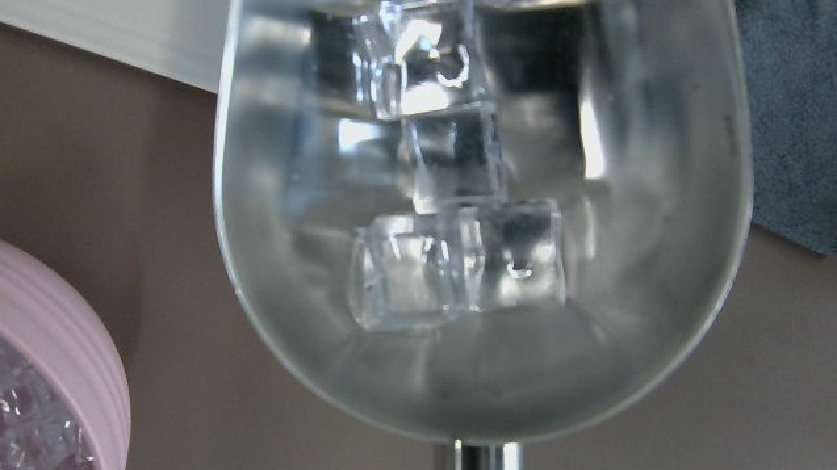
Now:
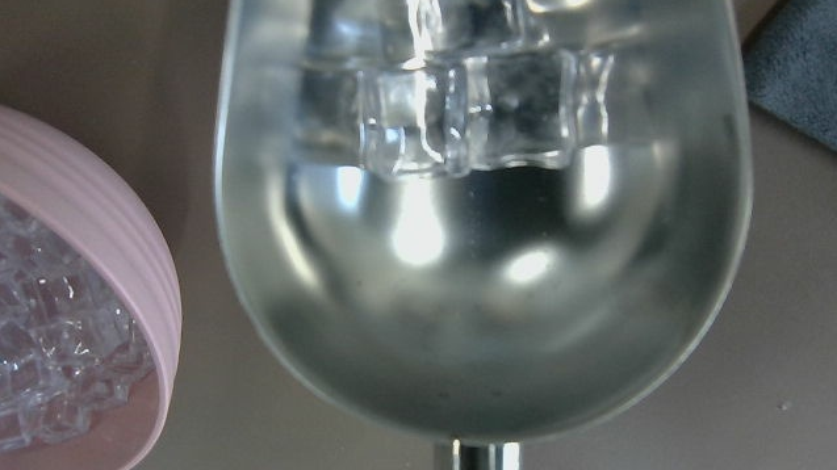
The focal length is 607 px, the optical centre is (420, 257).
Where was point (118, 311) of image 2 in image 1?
[68, 424]
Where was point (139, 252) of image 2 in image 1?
[84, 354]
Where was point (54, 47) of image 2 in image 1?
[16, 173]
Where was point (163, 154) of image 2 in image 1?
[117, 266]
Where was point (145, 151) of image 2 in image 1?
[100, 264]
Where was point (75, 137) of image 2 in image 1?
[33, 255]
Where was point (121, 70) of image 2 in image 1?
[78, 190]
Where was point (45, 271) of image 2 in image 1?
out of view
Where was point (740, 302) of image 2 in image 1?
[689, 375]
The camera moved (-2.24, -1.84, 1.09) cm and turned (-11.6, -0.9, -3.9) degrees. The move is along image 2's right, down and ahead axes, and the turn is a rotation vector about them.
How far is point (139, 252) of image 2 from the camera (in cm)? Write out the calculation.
Same point in image 1: (84, 354)
Lens distortion: small
Corrected for the turn = (84, 354) rotated by (11.6, 0.9, 3.9) degrees = (97, 208)
Parallax in y = 208 − 252 = -44 px
Pixels from centre = 208 − 257 = -49 px
Depth = (focal length × move down − pixels from centre × move ahead) ÷ parallax = (607 × (-1.84) − (-49) × 1.09) ÷ (-44) = (-1116.88 − (-53.41)) ÷ (-44) = -1063.47 ÷ (-44) = 24.2 cm
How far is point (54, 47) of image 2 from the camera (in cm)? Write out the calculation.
Same point in image 1: (16, 173)
Lens distortion: small
Corrected for the turn = (16, 173) rotated by (11.6, 0.9, 3.9) degrees = (19, 15)
Parallax in x = 19 − 54 = -35 px
Pixels from centre = 19 − 420 = -401 px
Depth = (focal length × move right − pixels from centre × move ahead) ÷ parallax = (607 × (-2.24) − (-401) × 1.09) ÷ (-35) = (-1359.68 − (-437.09)) ÷ (-35) = -922.59 ÷ (-35) = 26.4 cm
